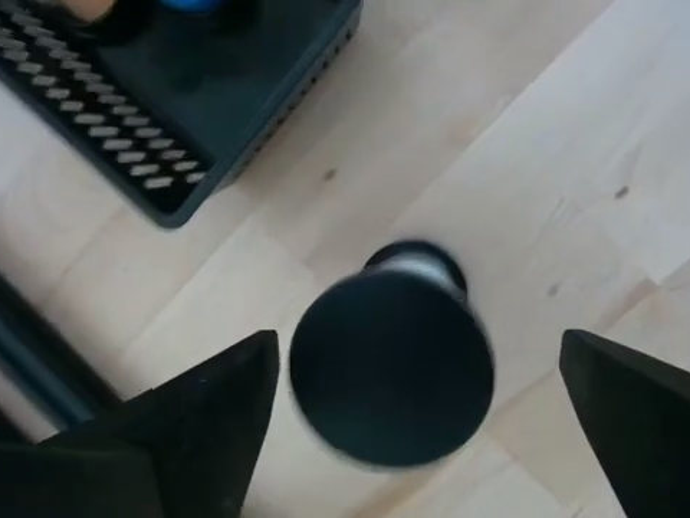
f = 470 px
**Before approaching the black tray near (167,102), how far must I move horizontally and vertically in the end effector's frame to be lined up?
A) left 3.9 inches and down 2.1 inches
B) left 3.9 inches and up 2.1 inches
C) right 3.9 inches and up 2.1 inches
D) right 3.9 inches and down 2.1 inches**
B

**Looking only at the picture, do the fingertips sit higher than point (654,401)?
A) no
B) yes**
B

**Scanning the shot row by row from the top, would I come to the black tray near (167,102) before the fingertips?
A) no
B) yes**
B

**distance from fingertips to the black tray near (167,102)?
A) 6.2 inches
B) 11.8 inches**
A

